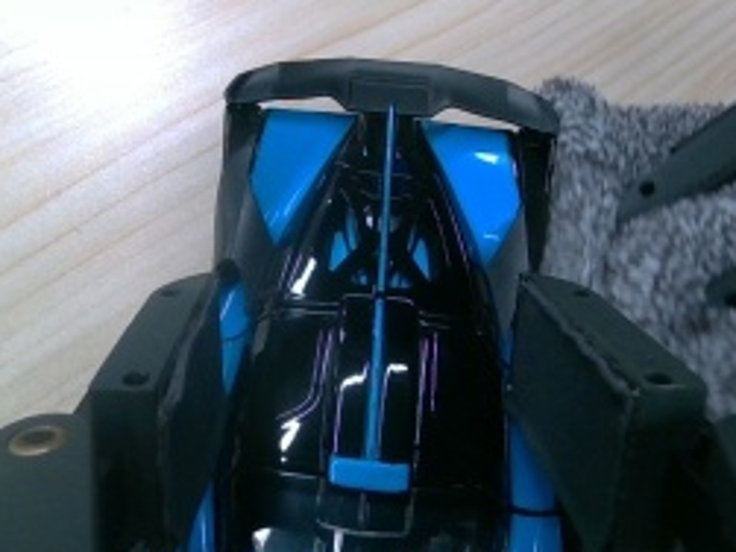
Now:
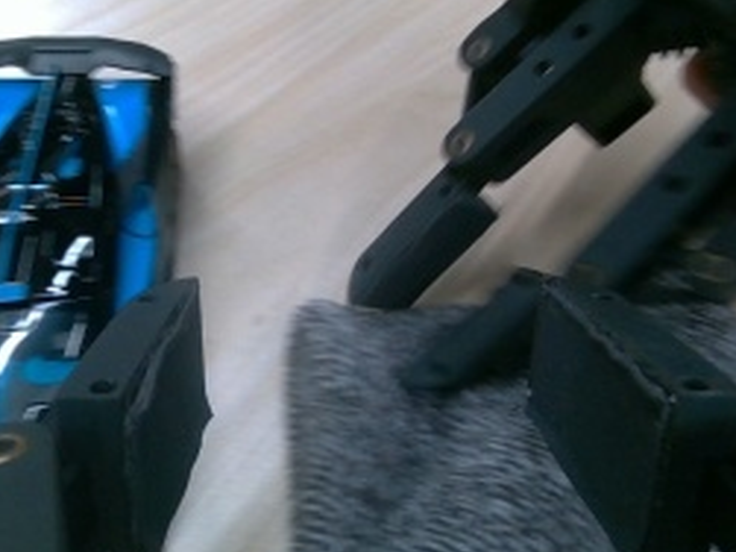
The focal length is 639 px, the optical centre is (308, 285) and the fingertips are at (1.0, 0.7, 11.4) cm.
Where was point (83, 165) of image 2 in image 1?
[434, 256]
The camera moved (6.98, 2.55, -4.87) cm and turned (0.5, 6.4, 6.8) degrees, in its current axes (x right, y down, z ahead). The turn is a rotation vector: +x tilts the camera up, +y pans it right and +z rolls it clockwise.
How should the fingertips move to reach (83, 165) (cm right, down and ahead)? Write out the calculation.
Same point in image 1: (434, 256)
Lens distortion: small
With the camera's turn undone = (434, 256) rotated by (-0.5, -6.4, -6.8) degrees = (357, 252)
Disparity in x = 357 − 83 = 274 px
Pixels from centre = 357 − 308 = 49 px
Depth = (focal length × move right − pixels from centre × move ahead) / disparity = (639 × 6.98 − 49 × (-4.87)) / 274 = (4460.22 − (-238.63)) / 274 = 4698.85 / 274 = 17.1 cm
Right of the camera = (x − centre x) × depth / focal length = (83 − 308) × 17.1 / 639 = -6.0 cm
Down from the camera = (y − centre y) × depth / focal length = (165 − 285) × 17.1 / 639 = -3.2 cm
Offset = (right, down, depth) − fingertips = (-6.0, -3.2, 17.1) − (1.0, 0.7, 11.4) = (-7.0, -3.9, 5.7) cm
Between the fingers? no
